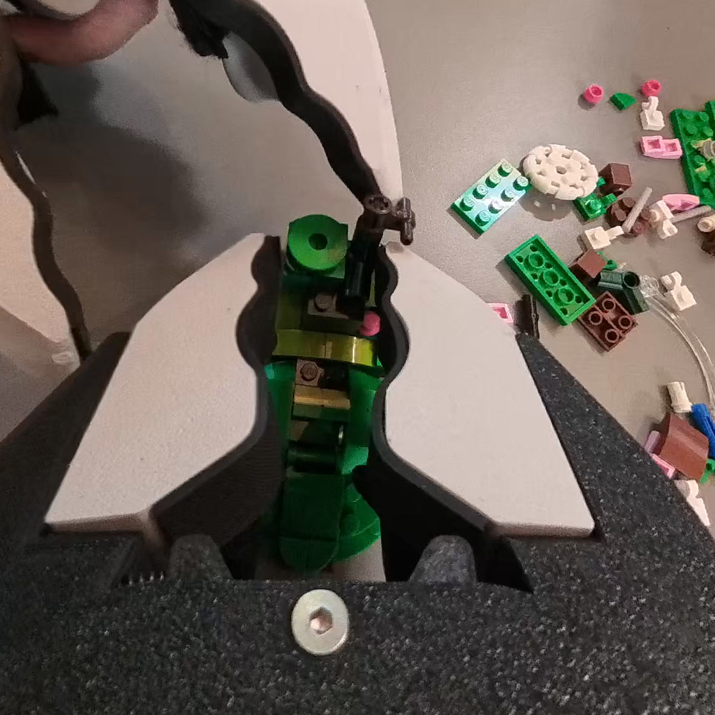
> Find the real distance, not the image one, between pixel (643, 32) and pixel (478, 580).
Straight line: 272mm.
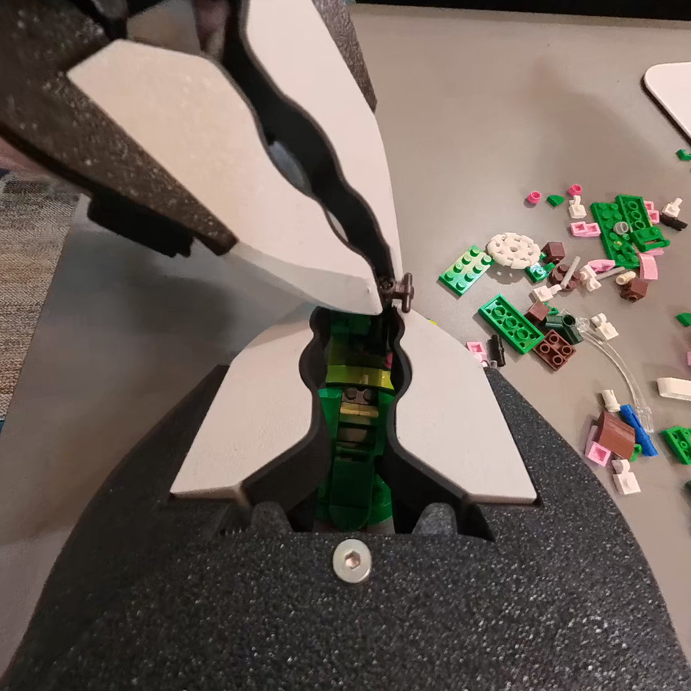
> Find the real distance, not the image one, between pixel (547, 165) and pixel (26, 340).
Straight line: 1200mm.
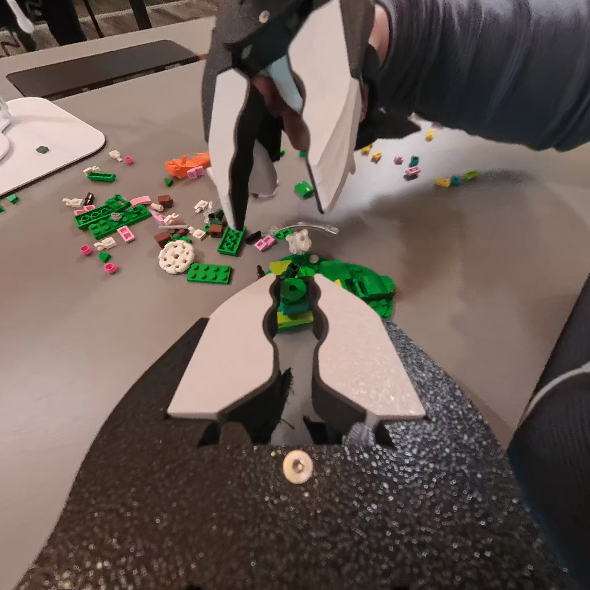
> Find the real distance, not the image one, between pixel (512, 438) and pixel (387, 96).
Straight line: 255mm.
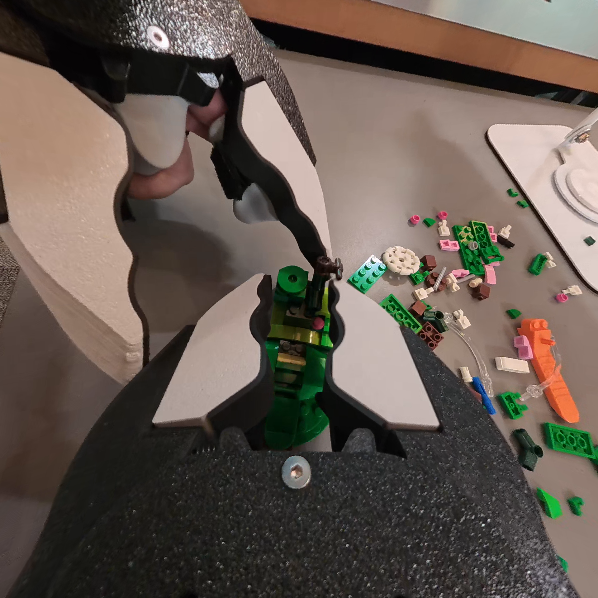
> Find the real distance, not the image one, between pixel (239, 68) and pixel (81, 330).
Straight line: 110mm.
